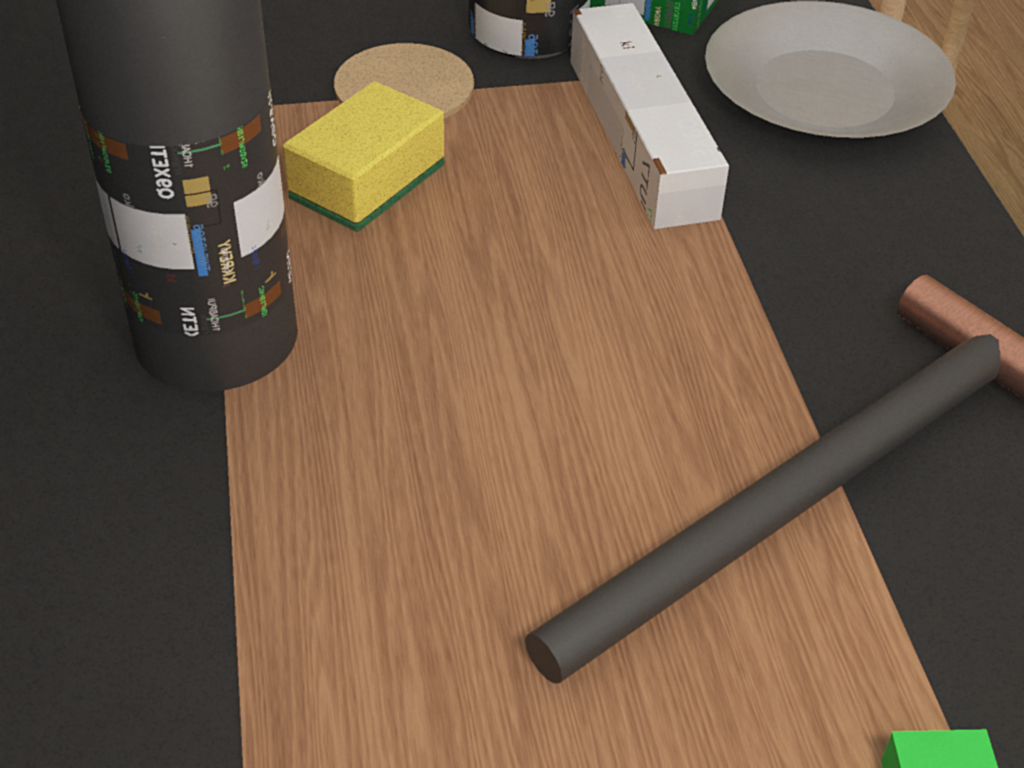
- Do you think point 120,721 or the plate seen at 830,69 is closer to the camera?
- Point 120,721
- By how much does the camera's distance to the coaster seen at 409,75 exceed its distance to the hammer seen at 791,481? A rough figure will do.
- 0.28 metres
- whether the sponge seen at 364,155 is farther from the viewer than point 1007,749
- Yes
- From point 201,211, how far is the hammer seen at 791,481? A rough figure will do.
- 0.30 metres
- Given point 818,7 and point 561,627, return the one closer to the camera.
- Point 561,627
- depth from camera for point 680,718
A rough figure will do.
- 0.62 metres
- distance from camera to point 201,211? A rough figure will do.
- 0.67 metres
